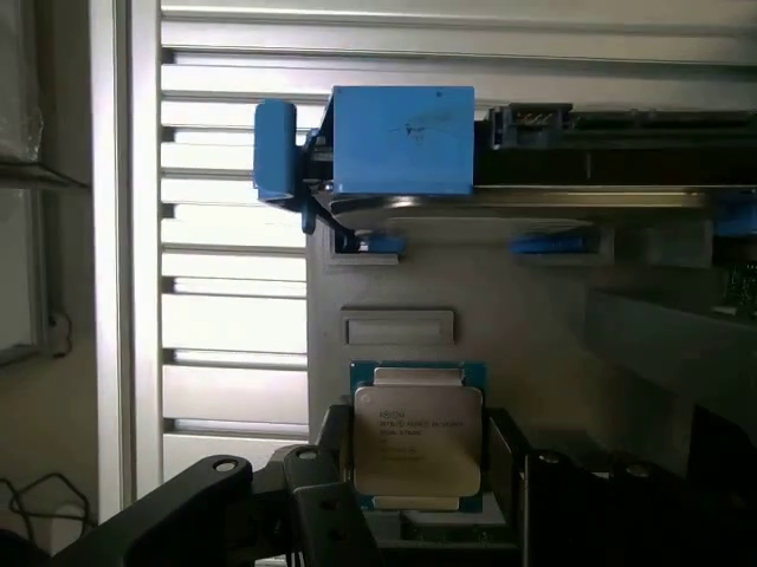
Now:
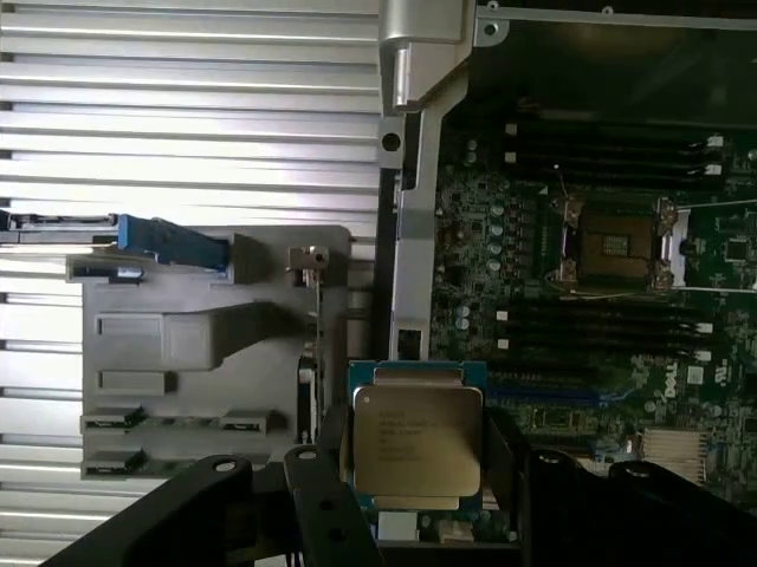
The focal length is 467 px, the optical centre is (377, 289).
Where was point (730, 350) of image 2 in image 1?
out of view
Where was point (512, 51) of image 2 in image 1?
out of view
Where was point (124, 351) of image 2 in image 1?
hidden
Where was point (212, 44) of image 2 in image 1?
out of view
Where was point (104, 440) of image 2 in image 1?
hidden
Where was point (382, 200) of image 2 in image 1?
out of view
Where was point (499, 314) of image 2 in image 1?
out of view
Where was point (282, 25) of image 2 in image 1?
out of view
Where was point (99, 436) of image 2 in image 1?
hidden
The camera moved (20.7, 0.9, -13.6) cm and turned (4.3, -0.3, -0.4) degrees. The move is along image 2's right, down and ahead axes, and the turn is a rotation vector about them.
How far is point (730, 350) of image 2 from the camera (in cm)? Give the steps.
In image 1: out of view, so can't triangulate
Depth ≈ 35.1 cm
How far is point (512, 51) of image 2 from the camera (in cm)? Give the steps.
In image 1: out of view, so can't triangulate
Depth ≈ 23.6 cm
